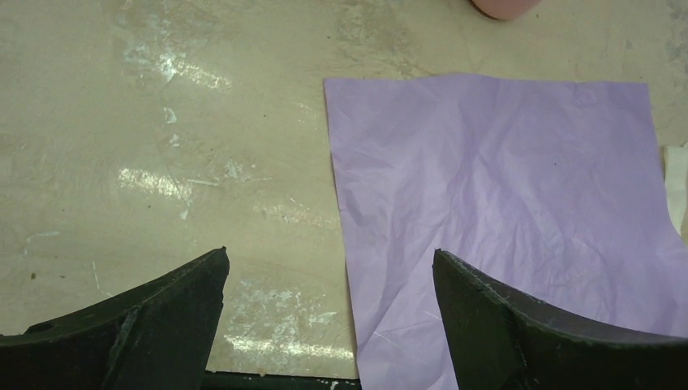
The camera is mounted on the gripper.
Work out how far the spot at pixel (342,263) is from the camera's viewpoint.
a) 16.7 centimetres
b) 3.7 centimetres
c) 35.3 centimetres
d) 7.9 centimetres
c
does the camera sit more than 20 centimetres from the spot at pixel (70,40)
a) Yes
b) No
a
Tell me the distance from the camera to the spot at pixel (412,101).
a) 10.9 centimetres
b) 5.8 centimetres
c) 39.0 centimetres
d) 20.6 centimetres
c
Let me know whether the spot at pixel (426,24) is farther from the camera than 92 centimetres.
a) No
b) Yes
a
So how far away from us is the spot at pixel (291,357) in this picture?
a) 179.0 centimetres
b) 57.7 centimetres
c) 101.7 centimetres
d) 32.8 centimetres
d
Please report the distance between the lens and the spot at pixel (260,325).
a) 21.6 centimetres
b) 32.0 centimetres
b
Depth of the spot at pixel (105,140) from the viewer?
a) 49.4 centimetres
b) 145.1 centimetres
c) 84.6 centimetres
d) 28.8 centimetres
d
how far apart the spot at pixel (105,140) and the spot at pixel (291,357)
a) 14.1 centimetres
b) 44.9 centimetres
c) 25.2 centimetres
d) 80.2 centimetres
c
